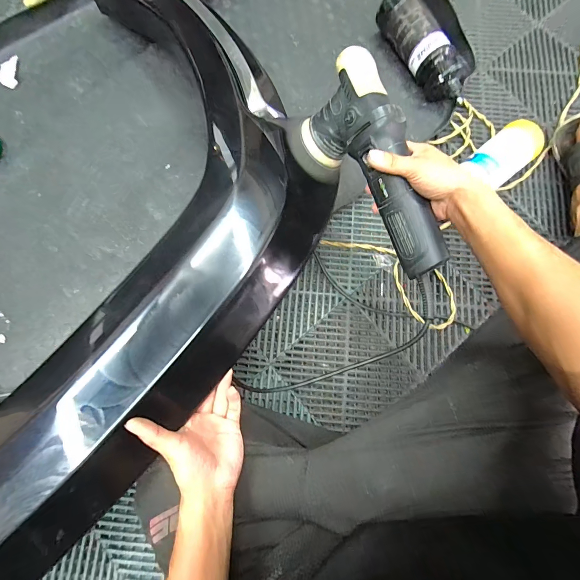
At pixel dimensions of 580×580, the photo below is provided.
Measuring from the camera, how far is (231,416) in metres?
0.410

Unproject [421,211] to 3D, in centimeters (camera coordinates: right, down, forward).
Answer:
(16.5, -9.8, 38.6)

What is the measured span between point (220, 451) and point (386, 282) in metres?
0.418

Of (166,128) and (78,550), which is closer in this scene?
(78,550)

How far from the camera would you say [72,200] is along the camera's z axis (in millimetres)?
638

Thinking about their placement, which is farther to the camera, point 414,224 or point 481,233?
point 414,224

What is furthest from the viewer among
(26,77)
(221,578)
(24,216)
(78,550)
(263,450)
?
(26,77)

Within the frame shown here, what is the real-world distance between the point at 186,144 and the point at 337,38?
432mm

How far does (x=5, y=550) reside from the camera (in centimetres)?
48.1

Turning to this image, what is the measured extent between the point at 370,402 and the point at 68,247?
2.137ft

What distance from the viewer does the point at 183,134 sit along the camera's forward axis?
0.669 meters

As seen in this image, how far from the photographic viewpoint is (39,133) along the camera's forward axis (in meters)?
0.673

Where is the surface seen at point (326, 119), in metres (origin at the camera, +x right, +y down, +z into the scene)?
(0.052, -0.237, 0.429)

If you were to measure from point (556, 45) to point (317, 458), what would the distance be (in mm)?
1014

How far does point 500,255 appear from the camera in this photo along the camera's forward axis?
0.330 m

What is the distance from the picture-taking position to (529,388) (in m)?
0.365

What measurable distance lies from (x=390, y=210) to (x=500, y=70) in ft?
1.995

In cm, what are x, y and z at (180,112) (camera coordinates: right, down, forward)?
(-23.7, -38.7, 67.5)

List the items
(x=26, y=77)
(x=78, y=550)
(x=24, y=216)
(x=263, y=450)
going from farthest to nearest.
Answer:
(x=26, y=77) → (x=24, y=216) → (x=78, y=550) → (x=263, y=450)

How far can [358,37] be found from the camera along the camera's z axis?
71.3 cm

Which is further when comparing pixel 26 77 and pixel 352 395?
pixel 26 77

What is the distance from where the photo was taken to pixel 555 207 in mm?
624

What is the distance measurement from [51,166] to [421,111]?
2.611 ft
